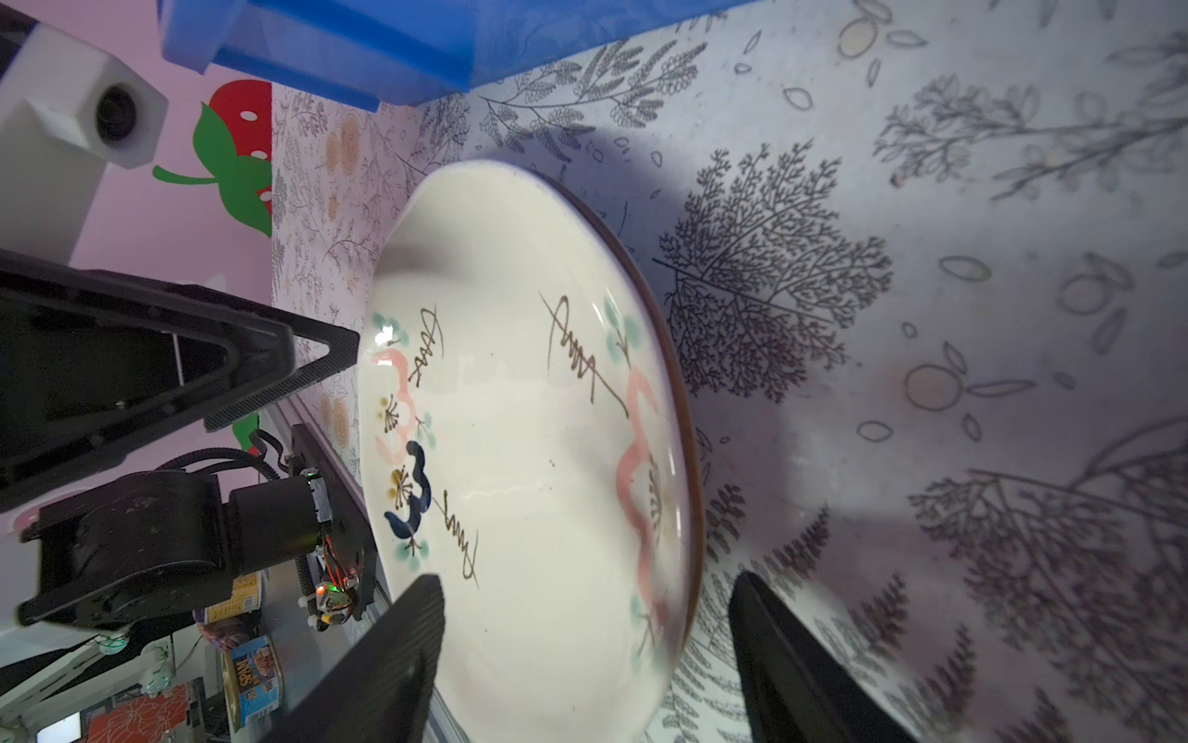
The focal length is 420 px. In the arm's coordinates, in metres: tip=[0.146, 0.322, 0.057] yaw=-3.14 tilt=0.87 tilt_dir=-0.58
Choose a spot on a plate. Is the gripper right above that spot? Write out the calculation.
Plate: at (526, 431)
Going straight down, the gripper lands at: (638, 566)
Gap right in the image ≈ -0.058 m
Gap up in the image ≈ 0.025 m
Image right, in the arm's axes = (cos(yaw), sin(yaw)) = (cos(-3.14), sin(-3.14)) = (-1.000, -0.002)
Image up, in the arm's axes = (-sin(yaw), cos(yaw)) = (0.002, -1.000)
Move = gap right × image right + gap up × image up = -0.058 × (-1.000, -0.002) + 0.025 × (0.002, -1.000) = (0.058, -0.025) m
Goal = tip + move = (0.146, 0.322) + (0.058, -0.025) = (0.204, 0.297) m
Distance to move = √(0.058² + (-0.025)²) = 0.063 m
Lined up (within 0.02 m)? 0.063 ≥ 0.02, so no
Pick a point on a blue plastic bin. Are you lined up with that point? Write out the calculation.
Blue plastic bin: at (406, 52)
Going straight down, the gripper lands at: (638, 566)
Gap right in the image ≈ -0.085 m
Gap up in the image ≈ 0.151 m
Image right, in the arm's axes = (cos(yaw), sin(yaw)) = (cos(-3.14), sin(-3.14)) = (-1.000, -0.002)
Image up, in the arm's axes = (-sin(yaw), cos(yaw)) = (0.002, -1.000)
Move = gap right × image right + gap up × image up = -0.085 × (-1.000, -0.002) + 0.151 × (0.002, -1.000) = (0.085, -0.151) m
Goal = tip + move = (0.146, 0.322) + (0.085, -0.151) = (0.231, 0.171) m
Distance to move = √(0.085² + (-0.151)²) = 0.173 m
Lined up (within 0.02 m)? 0.173 ≥ 0.02, so no
